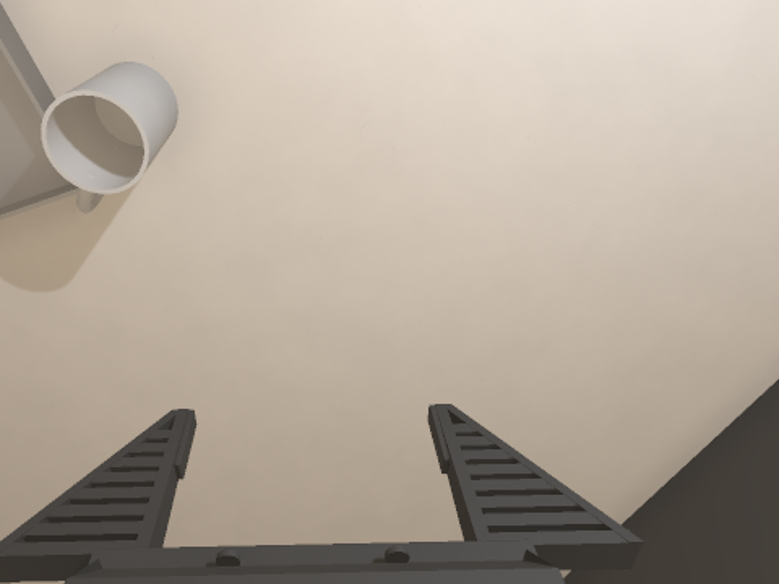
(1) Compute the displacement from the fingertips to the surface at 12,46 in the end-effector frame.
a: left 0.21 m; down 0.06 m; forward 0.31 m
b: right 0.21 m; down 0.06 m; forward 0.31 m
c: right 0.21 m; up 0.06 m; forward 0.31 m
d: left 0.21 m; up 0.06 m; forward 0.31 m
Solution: d
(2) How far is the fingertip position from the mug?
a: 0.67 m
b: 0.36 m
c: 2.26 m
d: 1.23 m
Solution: b
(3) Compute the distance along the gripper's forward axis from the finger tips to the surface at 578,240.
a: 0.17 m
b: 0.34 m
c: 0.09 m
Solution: b
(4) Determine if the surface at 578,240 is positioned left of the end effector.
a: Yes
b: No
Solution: b
